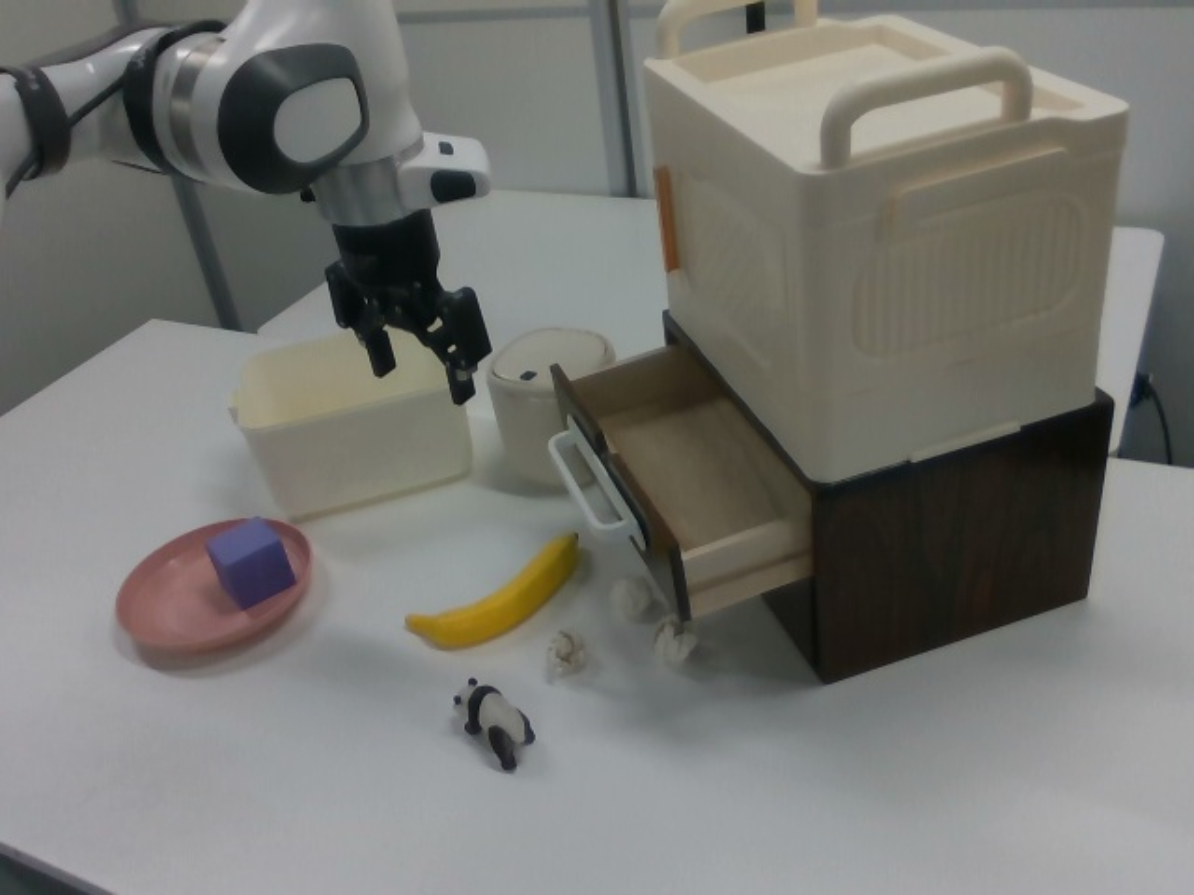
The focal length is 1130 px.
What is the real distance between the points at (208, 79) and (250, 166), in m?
0.056
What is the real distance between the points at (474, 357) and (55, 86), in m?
0.338
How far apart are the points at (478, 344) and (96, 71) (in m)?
0.323
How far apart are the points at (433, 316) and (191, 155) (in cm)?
23.5
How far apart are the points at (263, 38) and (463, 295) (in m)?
0.237
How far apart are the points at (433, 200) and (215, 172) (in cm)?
16.3
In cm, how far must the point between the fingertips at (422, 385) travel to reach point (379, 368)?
4.4
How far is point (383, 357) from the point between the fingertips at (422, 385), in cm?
4.5
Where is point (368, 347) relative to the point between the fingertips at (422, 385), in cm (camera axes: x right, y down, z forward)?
-4.5, -3.1, -0.4
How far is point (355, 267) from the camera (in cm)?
85.0
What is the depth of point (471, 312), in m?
0.869
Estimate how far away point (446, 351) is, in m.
0.889
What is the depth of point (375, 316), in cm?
90.9
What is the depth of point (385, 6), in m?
0.756
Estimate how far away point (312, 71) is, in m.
0.705
